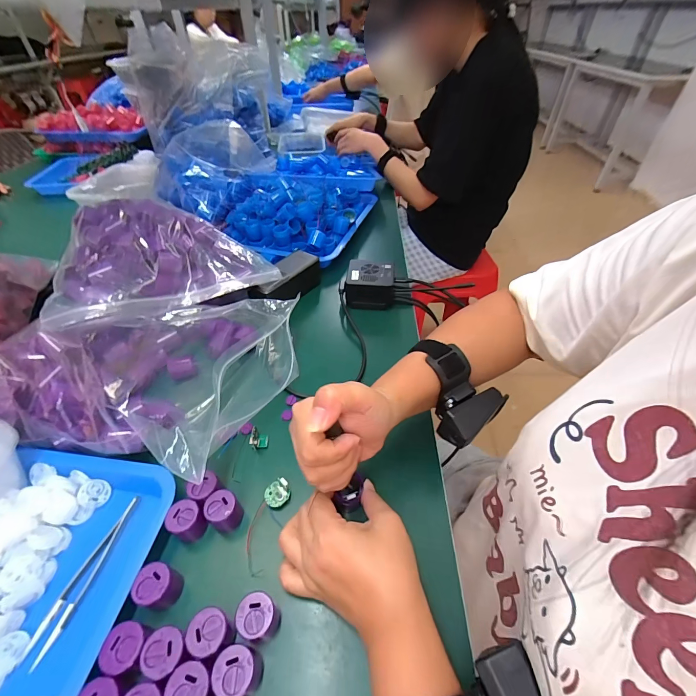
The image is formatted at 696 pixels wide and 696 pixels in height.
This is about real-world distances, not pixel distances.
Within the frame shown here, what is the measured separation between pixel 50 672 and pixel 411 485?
0.32 m

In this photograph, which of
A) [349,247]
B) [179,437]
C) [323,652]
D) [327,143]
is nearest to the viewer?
[323,652]

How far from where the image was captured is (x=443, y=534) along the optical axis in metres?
0.33

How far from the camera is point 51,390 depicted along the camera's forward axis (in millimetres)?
343

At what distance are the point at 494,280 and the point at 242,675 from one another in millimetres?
1192

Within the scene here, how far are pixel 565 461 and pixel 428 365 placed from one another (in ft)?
0.42

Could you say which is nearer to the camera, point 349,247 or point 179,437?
point 179,437

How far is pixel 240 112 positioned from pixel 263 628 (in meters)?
1.13

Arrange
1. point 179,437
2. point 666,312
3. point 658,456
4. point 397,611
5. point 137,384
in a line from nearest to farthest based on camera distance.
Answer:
point 658,456, point 666,312, point 397,611, point 179,437, point 137,384

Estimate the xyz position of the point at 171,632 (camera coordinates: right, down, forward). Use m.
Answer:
(-0.129, 0.208, 0.246)

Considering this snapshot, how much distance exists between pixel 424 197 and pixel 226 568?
2.949 ft

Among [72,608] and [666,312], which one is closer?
[666,312]

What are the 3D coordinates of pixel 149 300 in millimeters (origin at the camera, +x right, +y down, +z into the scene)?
(-261, -63, 443)

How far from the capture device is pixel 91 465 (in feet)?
1.12

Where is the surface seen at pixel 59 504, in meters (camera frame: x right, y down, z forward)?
(-0.275, 0.149, 0.321)

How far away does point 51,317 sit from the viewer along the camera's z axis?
38.8 cm

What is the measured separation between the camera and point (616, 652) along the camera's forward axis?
0.16 m

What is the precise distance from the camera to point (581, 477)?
20.9cm

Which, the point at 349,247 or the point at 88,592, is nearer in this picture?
the point at 88,592

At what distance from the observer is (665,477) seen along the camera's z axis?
0.574ft

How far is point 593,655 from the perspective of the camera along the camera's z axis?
0.17 meters

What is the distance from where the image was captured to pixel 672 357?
0.604 feet

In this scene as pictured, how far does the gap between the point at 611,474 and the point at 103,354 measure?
50.3cm
